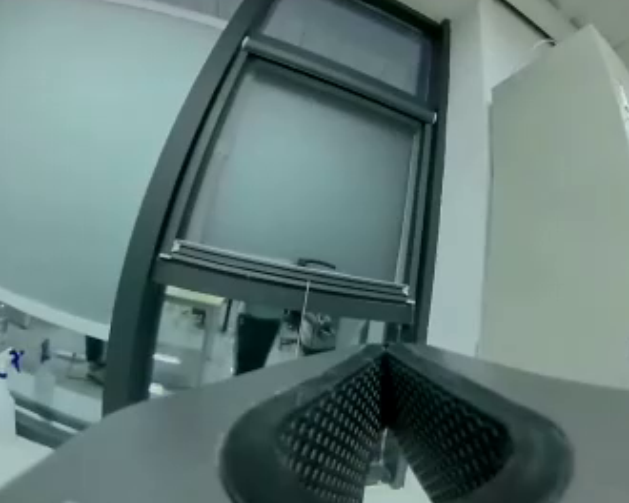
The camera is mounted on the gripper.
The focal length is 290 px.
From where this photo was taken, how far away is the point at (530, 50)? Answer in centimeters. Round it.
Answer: 98 cm
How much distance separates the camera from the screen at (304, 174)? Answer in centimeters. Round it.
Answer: 102 cm
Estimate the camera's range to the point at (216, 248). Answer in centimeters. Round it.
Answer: 87 cm
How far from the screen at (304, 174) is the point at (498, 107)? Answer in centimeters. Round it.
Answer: 72 cm
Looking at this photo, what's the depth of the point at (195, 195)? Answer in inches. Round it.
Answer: 36 in
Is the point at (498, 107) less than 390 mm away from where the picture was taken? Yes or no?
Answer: no
